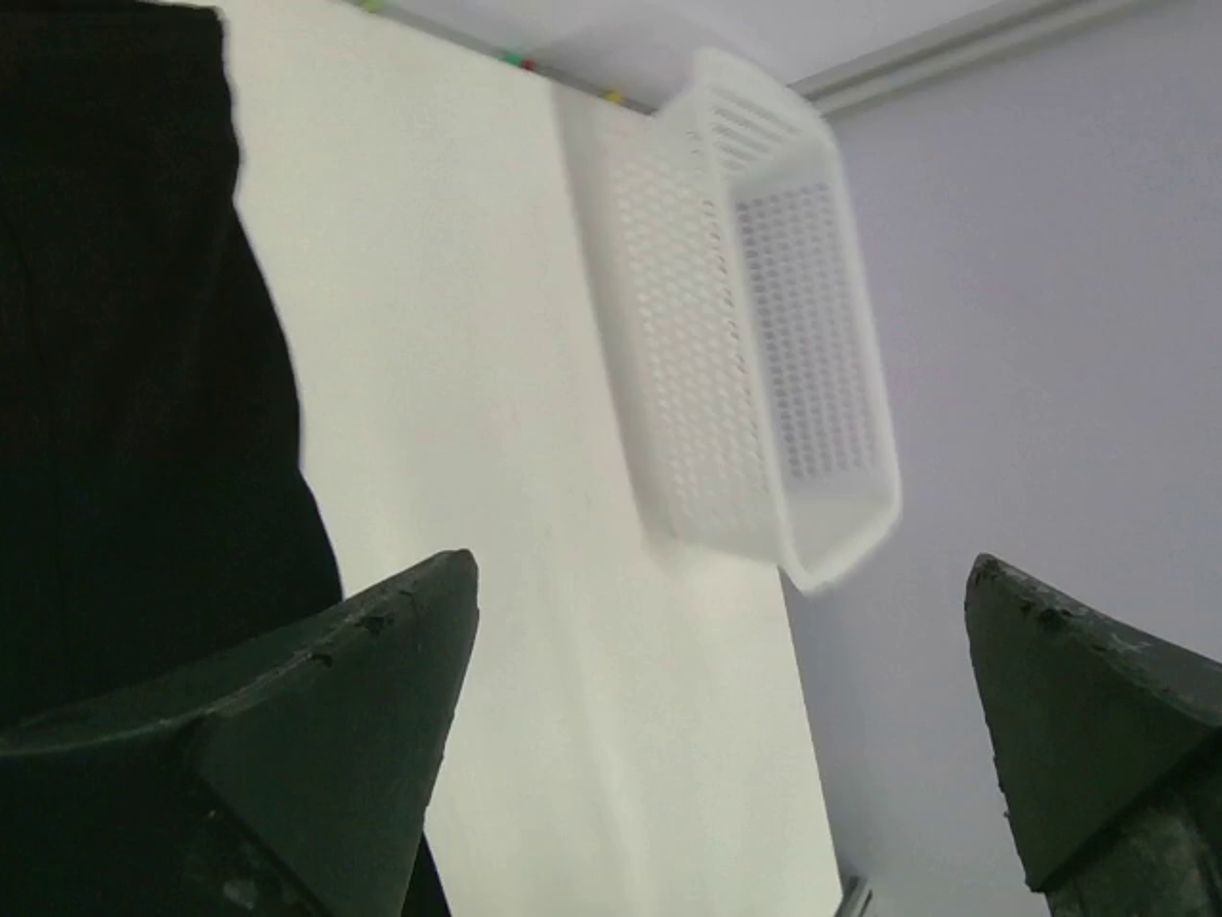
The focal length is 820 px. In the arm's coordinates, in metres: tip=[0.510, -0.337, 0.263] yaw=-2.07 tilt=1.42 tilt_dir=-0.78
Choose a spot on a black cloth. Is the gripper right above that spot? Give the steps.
Black cloth: pixel (121, 545)
Where the gripper would land: (58, 663)
Gap right in the picture ≈ 0.008 m
Gap up in the picture ≈ 0.042 m
Picture right, in the arm's axes = (cos(yaw), sin(yaw)) = (cos(-2.07), sin(-2.07)) = (-0.479, -0.878)
Picture up, in the arm's axes = (-sin(yaw), cos(yaw)) = (0.878, -0.479)
Move = gap right × picture right + gap up × picture up = 0.008 × (-0.479, -0.878) + 0.042 × (0.878, -0.479) = (0.033, -0.027) m
Target = tip + move = (0.510, -0.337) + (0.033, -0.027) = (0.543, -0.364) m
Distance to move = √(0.033² + (-0.027)²) = 0.043 m
Lined up (within 0.02 m)? 0.043 ≥ 0.02, so no
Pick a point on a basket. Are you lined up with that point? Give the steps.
Basket: pixel (768, 463)
Where the gripper would land: (58, 663)
Gap right in the picture ≈ 0.309 m
Gap up in the picture ≈ 0.157 m
Picture right, in the arm's axes = (cos(yaw), sin(yaw)) = (cos(-2.07), sin(-2.07)) = (-0.479, -0.878)
Picture up, in the arm's axes = (-sin(yaw), cos(yaw)) = (0.878, -0.479)
Move = gap right × picture right + gap up × picture up = 0.309 × (-0.479, -0.878) + 0.157 × (0.878, -0.479) = (-0.010, -0.347) m
Target = tip + move = (0.510, -0.337) + (-0.010, -0.347) = (0.500, -0.684) m
Distance to move = √((-0.010)² + (-0.347)²) = 0.347 m
Lined up (within 0.02 m)? 0.347 ≥ 0.02, so no
